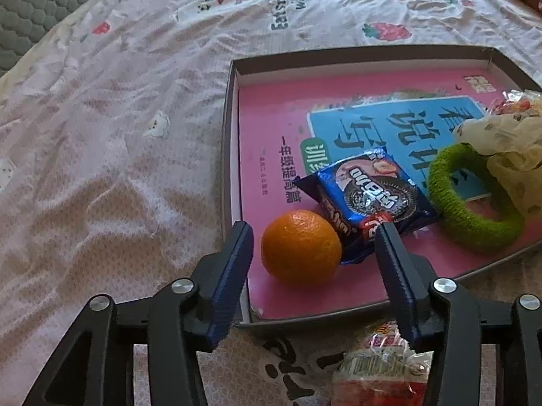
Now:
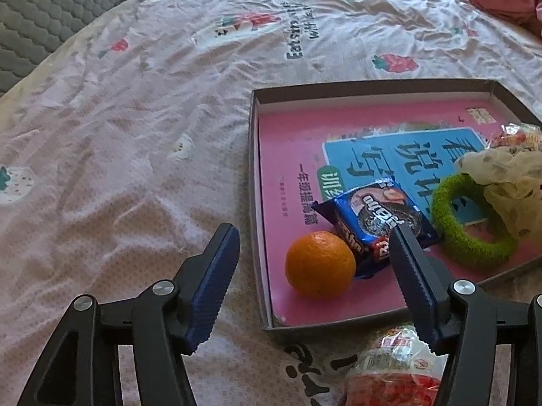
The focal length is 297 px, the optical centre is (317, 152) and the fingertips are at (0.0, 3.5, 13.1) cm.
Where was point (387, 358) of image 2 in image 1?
[377, 361]
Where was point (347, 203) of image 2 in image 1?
[331, 177]
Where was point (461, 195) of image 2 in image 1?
[461, 167]
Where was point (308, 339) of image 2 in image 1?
[292, 332]
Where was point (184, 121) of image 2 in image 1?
[161, 98]
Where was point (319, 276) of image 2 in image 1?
[299, 262]
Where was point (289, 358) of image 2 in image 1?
[269, 355]
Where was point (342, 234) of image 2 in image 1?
[326, 213]
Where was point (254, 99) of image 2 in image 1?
[233, 69]
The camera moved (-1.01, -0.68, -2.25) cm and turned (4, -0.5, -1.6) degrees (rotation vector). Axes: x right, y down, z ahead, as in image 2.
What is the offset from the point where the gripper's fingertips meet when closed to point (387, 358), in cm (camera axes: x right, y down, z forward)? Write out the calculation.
Match in image 1: (377, 361)
Lens distortion: too large to triangulate
Depth by eye ≈ 10.3 cm
Right of the camera ≈ 3.0 cm
Down from the camera ≈ 8.9 cm
From the fingertips = (right, down, depth) − fingertips = (3.0, 8.9, 10.3) − (0.0, 3.5, 13.1) = (3.0, 5.4, -2.8) cm
Would closing now pinch that exact spot? no
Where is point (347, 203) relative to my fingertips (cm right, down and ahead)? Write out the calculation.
Match in image 1: (331, 177)
Lens distortion: small
Corrected for the turn = (331, 177) rotated by (-4, 0.5, 1.6) degrees = (333, 198)
Disparity in x = 333 − 347 = -14 px
Pixels from centre = 333 − 317 = 16 px
Depth = (focal length × move right − pixels from centre × move ahead) ÷ disparity = (297 × (-1.01) − 16 × (-2.25)) ÷ (-14) = (-299.97 − (-36)) ÷ (-14) = -263.97 ÷ (-14) = 18.9 cm
Right of the camera = (x − centre x) × depth ÷ focal length = (347 − 317) × 18.9 ÷ 297 = 1.9 cm
Down from the camera = (y − centre y) × depth ÷ focal length = (203 − 152) × 18.9 ÷ 297 = 3.2 cm
From the fingertips = (right, down, depth) − fingertips = (1.9, 3.2, 18.9) − (0.0, 3.5, 13.1) = (1.9, -0.3, 5.8) cm
Would closing now pinch that exact spot? no
